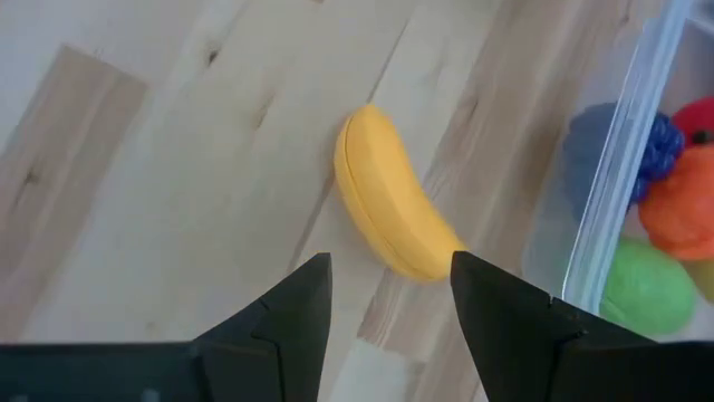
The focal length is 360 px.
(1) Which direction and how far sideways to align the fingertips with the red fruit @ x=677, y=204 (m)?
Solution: 0.138m right
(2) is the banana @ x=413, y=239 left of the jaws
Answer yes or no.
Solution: no
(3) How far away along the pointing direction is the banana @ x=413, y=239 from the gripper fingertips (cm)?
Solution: 5.1cm
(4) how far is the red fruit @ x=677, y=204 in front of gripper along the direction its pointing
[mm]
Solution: 61mm
